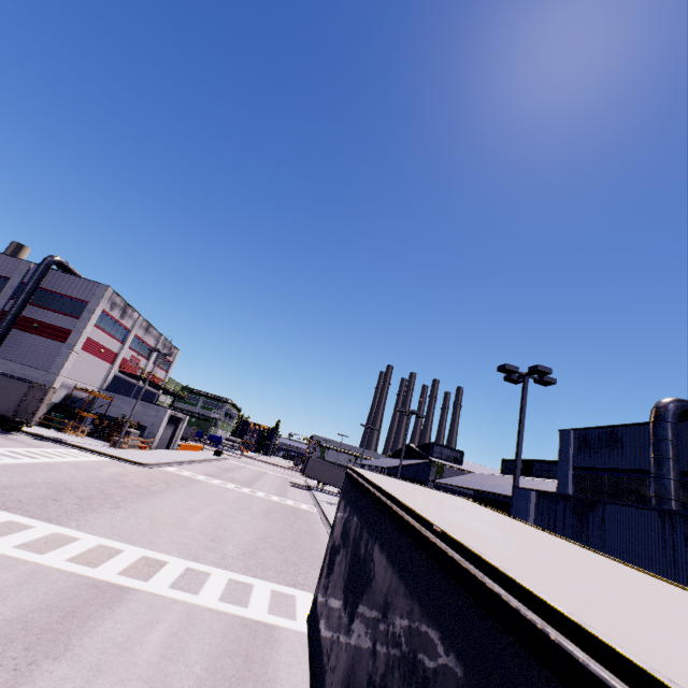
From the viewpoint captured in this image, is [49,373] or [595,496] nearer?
[595,496]

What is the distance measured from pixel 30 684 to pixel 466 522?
23.1ft

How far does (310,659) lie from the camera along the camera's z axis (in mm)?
5176

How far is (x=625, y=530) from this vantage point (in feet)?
29.3

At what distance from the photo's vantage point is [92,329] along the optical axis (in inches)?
1423

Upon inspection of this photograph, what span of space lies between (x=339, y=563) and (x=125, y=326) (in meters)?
45.3

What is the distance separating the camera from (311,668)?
496 centimetres

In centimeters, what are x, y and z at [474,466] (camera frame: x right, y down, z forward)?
(2024, 1891, 5331)

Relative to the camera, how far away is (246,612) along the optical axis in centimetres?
923

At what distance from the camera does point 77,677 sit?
554 cm

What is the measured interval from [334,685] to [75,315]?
1655 inches

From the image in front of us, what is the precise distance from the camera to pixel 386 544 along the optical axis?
11.7ft

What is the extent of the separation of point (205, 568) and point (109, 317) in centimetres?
3616

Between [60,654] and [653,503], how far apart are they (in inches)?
806

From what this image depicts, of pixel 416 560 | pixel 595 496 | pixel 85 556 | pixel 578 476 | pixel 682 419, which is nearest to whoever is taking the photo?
pixel 416 560

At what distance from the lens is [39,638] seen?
20.2 feet

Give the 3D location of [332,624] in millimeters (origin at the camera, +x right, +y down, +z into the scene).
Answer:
(-152, 3781, 4645)

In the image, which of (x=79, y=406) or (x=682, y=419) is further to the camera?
(x=79, y=406)

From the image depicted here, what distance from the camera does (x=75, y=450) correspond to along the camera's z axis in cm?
2647

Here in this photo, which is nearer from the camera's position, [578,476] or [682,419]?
[682,419]

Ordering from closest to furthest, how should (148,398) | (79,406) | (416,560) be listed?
(416,560)
(79,406)
(148,398)

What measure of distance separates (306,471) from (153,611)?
144ft

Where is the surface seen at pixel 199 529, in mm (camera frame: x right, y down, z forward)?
(-6485, 8318, 15430)
